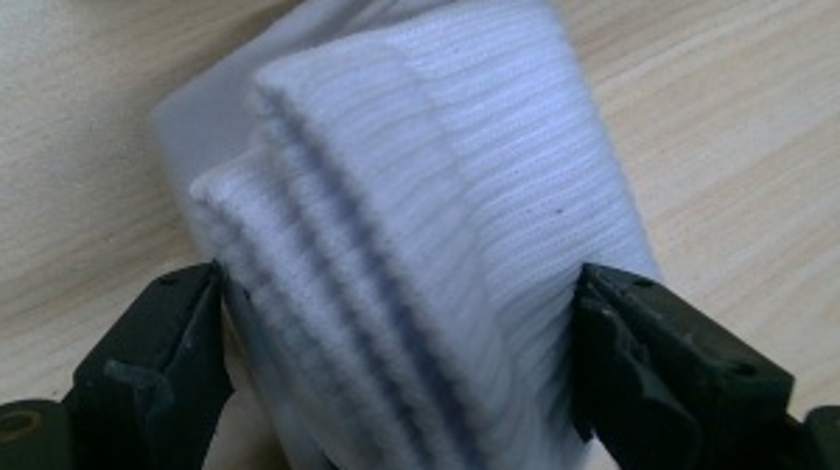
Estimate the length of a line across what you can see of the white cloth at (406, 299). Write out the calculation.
True size ~ 6.5 cm
Edge pixels: (253, 363), (631, 207)
Size in pixels = sqrt((631 - 253)**2 + (363 - 207)**2) = 409 px
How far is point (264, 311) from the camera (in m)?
0.084
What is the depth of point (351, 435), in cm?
8.5
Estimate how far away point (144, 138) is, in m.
0.109
